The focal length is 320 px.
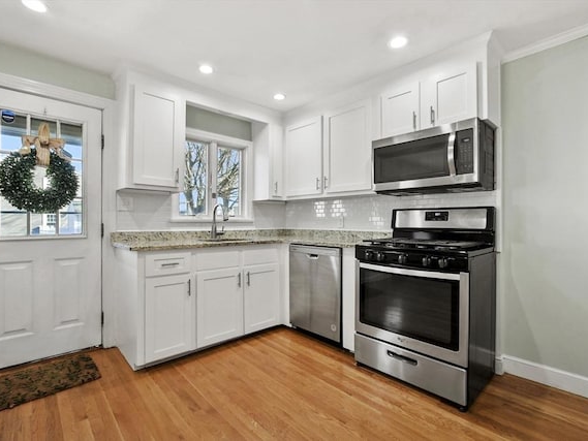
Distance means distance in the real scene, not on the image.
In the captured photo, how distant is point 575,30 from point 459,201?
132cm

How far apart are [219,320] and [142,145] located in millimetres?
1668

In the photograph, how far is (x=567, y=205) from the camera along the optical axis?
221cm

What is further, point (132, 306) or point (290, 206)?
point (290, 206)

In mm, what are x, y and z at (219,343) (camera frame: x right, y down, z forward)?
(-673, 1109, 2831)

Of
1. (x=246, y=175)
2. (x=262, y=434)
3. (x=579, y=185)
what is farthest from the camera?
(x=246, y=175)

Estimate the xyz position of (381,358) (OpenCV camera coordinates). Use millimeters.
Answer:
(639, 1011, 2324)

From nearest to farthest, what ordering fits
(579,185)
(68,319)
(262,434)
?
(262,434), (579,185), (68,319)

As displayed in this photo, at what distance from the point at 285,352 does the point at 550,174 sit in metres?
2.43

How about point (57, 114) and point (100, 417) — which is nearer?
point (100, 417)

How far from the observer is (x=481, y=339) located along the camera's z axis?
213cm

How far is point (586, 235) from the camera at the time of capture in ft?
7.05

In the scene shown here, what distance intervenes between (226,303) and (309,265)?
841 mm

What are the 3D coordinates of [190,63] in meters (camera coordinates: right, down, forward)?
(-0.87, -1.32, 2.63)

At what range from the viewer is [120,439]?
162 cm

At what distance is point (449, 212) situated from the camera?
257 cm

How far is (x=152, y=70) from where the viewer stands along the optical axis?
2710mm

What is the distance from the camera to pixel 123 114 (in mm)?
2690

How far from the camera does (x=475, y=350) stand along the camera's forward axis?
204cm

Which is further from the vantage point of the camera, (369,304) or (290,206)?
(290,206)

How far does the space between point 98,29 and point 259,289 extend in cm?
245

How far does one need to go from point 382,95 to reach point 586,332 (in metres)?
2.26

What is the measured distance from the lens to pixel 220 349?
109 inches
